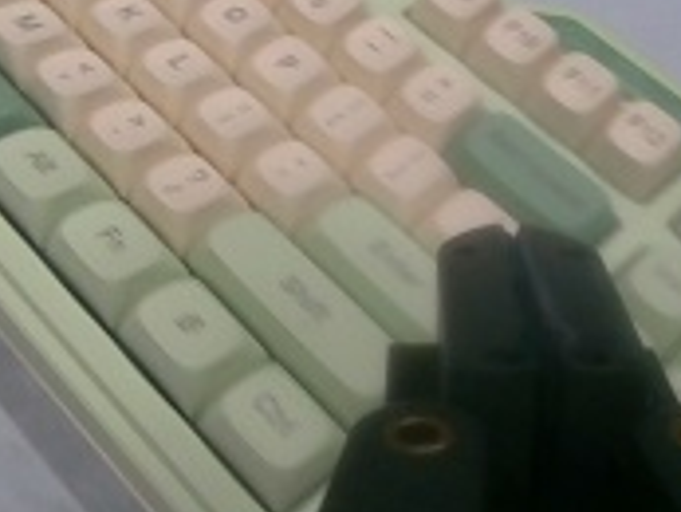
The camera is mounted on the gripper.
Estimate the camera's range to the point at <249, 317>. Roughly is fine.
Around 160 mm
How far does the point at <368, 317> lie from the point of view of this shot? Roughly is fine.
Around 160 mm
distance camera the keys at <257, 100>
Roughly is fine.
Around 195 mm
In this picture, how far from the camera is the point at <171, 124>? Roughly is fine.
Around 189 mm
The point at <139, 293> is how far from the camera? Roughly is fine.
Around 161 mm
